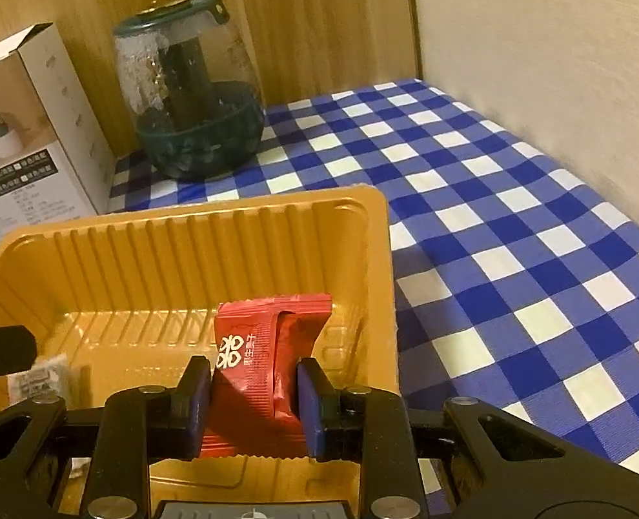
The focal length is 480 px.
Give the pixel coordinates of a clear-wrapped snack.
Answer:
[42, 379]

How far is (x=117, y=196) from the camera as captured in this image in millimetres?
455

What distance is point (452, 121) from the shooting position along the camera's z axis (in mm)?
471

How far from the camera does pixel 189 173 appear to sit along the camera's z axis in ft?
1.44

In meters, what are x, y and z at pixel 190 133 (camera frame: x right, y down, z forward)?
(-0.111, -0.111, 0.402)

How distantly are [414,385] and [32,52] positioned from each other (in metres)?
0.39

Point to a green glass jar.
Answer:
(190, 91)

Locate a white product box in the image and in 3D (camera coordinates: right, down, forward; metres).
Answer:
(22, 137), at (-0.248, -0.105, 0.343)

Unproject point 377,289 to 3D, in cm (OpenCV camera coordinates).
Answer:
(2.6, 1.3, 21.1)

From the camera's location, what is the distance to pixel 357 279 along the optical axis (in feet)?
0.86

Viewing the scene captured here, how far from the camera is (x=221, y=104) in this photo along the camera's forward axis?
40.4 centimetres

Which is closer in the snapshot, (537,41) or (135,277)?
(135,277)

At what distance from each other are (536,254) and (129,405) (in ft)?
0.95

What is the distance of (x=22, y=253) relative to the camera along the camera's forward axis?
12.05 inches

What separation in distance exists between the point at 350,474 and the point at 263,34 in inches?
18.12

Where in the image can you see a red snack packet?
[255, 356]

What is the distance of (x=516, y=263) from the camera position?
302mm

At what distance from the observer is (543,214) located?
335 mm

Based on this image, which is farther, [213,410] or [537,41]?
[537,41]

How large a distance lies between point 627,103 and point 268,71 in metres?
0.39

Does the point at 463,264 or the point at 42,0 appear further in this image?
the point at 42,0

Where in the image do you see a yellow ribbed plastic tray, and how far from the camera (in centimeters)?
(152, 246), 29.5 centimeters
